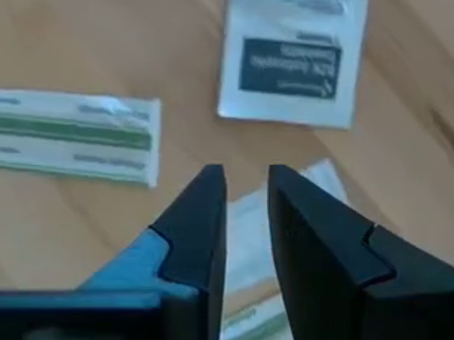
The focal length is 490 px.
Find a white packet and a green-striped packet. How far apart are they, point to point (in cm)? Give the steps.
White packet: at (294, 14), depth ≈ 18.1 cm
Green-striped packet: at (86, 135), depth ≈ 19.1 cm
Difference across the image ≈ 9.2 cm
Depth difference = 19.1 - 18.1 = 1.0 cm
Distance = sqrt(difference across the image^2 + depth difference^2) = sqrt(9.2^2 + 1.0^2) = 9.3 cm
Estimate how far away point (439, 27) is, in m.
0.181
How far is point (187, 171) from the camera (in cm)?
19.2
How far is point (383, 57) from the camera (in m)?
0.183
